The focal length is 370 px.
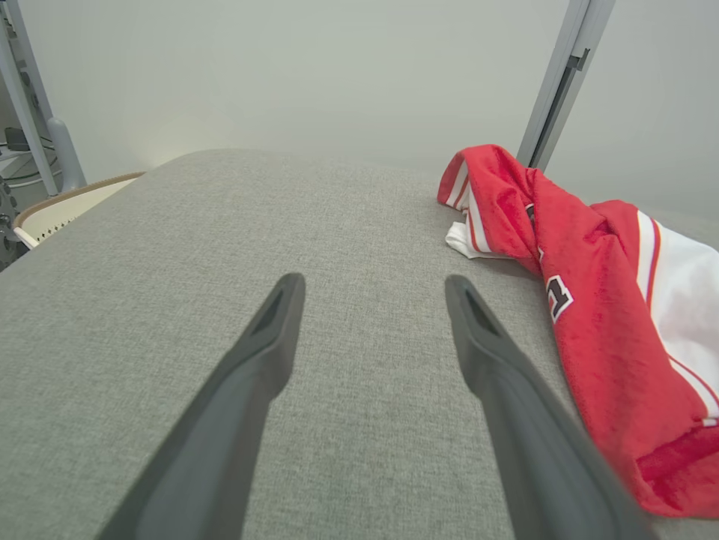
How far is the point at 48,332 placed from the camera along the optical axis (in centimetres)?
21.9

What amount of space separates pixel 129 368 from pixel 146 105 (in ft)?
2.433

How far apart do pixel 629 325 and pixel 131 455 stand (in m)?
0.254

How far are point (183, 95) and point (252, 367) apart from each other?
0.813 metres

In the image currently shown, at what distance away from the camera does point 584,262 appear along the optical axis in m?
0.218

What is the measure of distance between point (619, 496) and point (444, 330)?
0.175 meters

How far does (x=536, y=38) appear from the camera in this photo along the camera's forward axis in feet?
1.859

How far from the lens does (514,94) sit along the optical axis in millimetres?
622

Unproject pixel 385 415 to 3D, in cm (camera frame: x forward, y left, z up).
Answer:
(18.3, -1.3, -7.2)

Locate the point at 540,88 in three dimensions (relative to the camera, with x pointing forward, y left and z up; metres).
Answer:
(0.610, -0.317, 0.318)

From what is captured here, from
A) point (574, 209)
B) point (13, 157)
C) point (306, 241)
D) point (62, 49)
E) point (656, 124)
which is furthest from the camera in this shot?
point (13, 157)

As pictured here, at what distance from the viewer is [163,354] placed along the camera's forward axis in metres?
0.207

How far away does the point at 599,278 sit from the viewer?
0.214m

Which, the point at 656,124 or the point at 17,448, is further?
the point at 656,124

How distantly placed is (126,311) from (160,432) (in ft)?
0.289

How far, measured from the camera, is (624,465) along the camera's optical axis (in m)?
0.148

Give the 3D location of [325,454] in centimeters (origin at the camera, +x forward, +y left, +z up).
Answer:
(17.0, 1.5, -8.4)

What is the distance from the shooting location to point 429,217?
33.2cm

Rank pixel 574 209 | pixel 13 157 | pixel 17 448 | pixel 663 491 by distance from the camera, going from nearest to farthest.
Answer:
pixel 663 491, pixel 17 448, pixel 574 209, pixel 13 157

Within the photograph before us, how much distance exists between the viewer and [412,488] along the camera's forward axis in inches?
6.33

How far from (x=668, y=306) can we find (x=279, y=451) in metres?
0.234

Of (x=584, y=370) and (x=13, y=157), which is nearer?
(x=584, y=370)

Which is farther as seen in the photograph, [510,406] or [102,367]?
[102,367]
